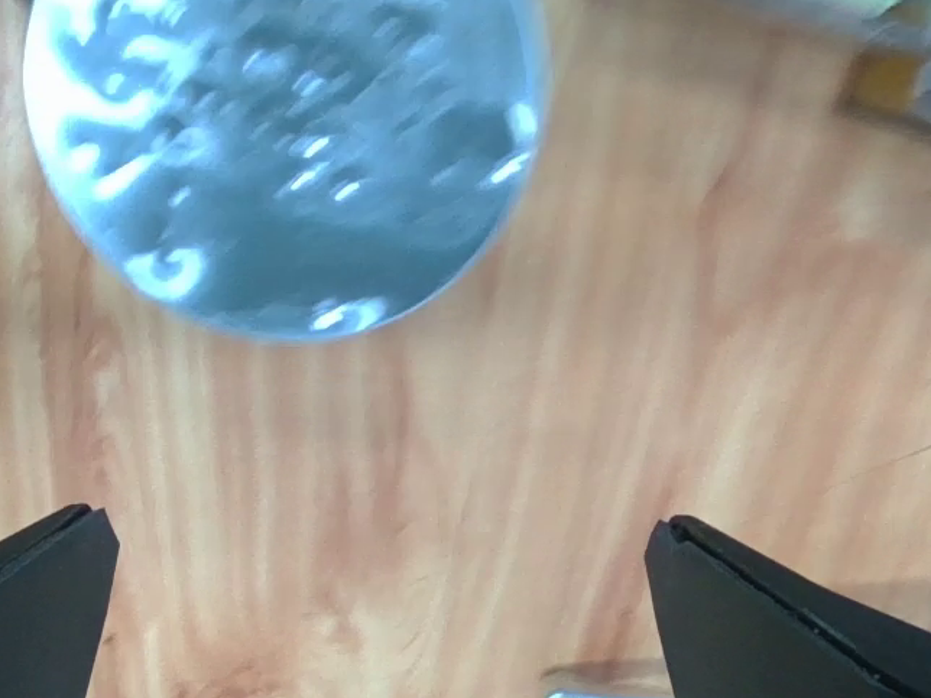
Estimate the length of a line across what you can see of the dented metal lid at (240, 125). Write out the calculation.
Real size ≈ 8.5 cm
Opposite edges: (29, 125), (544, 125)
Apparent size = 544 − 29 = 515 px
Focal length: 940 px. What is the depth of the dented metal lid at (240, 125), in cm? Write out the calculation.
Depth = focal length × real size ÷ apparent size = 940 × 8.5 ÷ 515 = 15.5 cm
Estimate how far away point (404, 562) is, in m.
0.320
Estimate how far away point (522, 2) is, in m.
0.148
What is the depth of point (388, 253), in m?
0.162
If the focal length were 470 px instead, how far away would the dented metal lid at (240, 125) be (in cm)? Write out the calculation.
Depth = focal length × real size ÷ apparent size = 470 × 8.5 ÷ 515 = 7.8 cm
